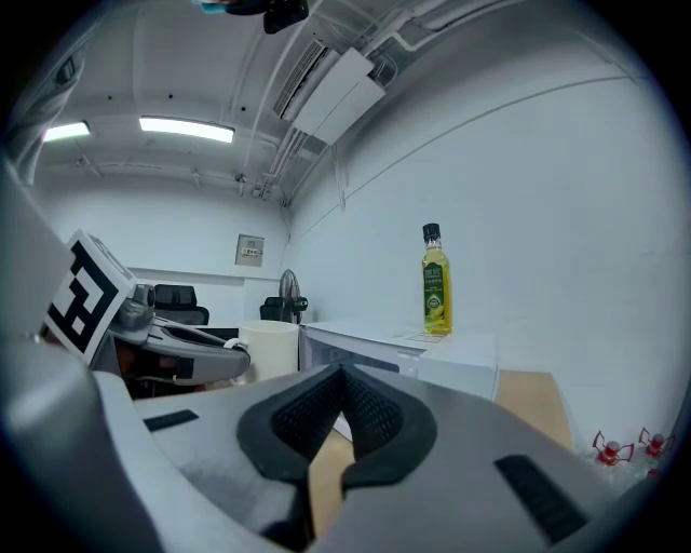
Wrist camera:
Q1. i need the depth for the spot at pixel (290, 212)
Use a full sentence.
A1. The distance from the camera to the spot at pixel (290, 212) is 2.90 metres.

Q2. Any idea how far the spot at pixel (195, 258) is from the spot at pixel (296, 223)? Use a full sentence.
A2. The actual distance between the spot at pixel (195, 258) and the spot at pixel (296, 223) is close to 1.74 metres.

Q3. Can you tell how far the spot at pixel (267, 194) is from the camera? Use a full sentence.
A3. The spot at pixel (267, 194) lies at roughly 2.61 metres from the camera.

Q4. What's the distance to the spot at pixel (296, 223) from the camera position? Use a full sentence.
A4. The spot at pixel (296, 223) is at a depth of 2.61 metres.

Q5. How far into the scene is the spot at pixel (251, 246), counting from the camera? Use a full sentence.
A5. The picture puts the spot at pixel (251, 246) at a depth of 2.53 metres.

Q6. Depth of the spot at pixel (369, 153) from the viewer? Use a full sentence.
A6. In this image, the depth of the spot at pixel (369, 153) is roughly 1.34 metres.

Q7. Who is nearer to the camera, the spot at pixel (195, 258) or the spot at pixel (313, 421)? Use a full sentence.
A7. In this photo, of the spot at pixel (195, 258) and the spot at pixel (313, 421), the one closer to the camera is the spot at pixel (313, 421).

